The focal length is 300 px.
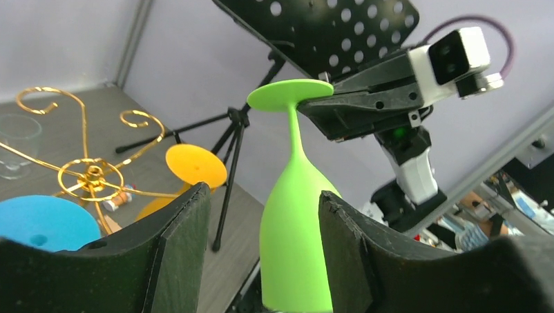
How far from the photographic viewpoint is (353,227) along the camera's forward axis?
0.09 metres

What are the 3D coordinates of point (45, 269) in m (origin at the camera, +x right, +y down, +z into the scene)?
(-0.033, 0.016, 0.041)

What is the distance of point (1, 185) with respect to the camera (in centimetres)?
54.7

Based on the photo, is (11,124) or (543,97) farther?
(543,97)

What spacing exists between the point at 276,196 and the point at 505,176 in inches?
35.54

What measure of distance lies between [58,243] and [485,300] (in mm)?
254

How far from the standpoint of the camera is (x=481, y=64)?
267 mm

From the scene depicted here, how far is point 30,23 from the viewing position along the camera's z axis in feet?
2.15

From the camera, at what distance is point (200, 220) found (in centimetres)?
12.4

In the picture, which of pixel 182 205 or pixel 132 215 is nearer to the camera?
pixel 182 205

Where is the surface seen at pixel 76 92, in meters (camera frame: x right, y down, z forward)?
(-0.584, -0.186, 0.849)

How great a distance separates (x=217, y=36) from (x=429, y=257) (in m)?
0.90

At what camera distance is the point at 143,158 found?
80.3cm

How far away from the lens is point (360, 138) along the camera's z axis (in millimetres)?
818

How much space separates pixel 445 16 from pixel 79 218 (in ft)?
2.52

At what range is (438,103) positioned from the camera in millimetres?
717

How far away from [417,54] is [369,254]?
0.28 m

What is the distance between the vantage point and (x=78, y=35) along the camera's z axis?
0.78 meters

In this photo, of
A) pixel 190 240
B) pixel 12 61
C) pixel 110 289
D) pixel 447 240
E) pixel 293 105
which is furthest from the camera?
pixel 447 240

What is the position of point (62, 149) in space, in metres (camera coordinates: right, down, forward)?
(-0.501, -0.015, 0.681)

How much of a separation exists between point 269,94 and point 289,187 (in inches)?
3.15

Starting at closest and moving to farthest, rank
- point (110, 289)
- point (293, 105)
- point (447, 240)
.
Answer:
point (110, 289) < point (293, 105) < point (447, 240)
